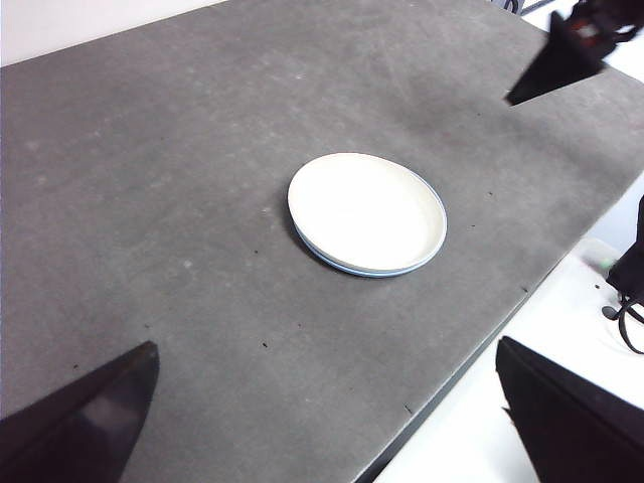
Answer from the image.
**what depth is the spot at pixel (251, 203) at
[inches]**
The spot at pixel (251, 203) sits 23.5 in from the camera.

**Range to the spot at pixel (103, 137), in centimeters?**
The range from the camera to the spot at pixel (103, 137) is 64.0 cm.

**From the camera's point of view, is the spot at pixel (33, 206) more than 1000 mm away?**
No

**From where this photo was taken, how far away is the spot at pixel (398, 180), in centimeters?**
The spot at pixel (398, 180) appears at a camera distance of 62.5 cm.

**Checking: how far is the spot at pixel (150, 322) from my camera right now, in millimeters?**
From the lens, the spot at pixel (150, 322) is about 480 mm away.

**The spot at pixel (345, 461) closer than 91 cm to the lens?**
Yes

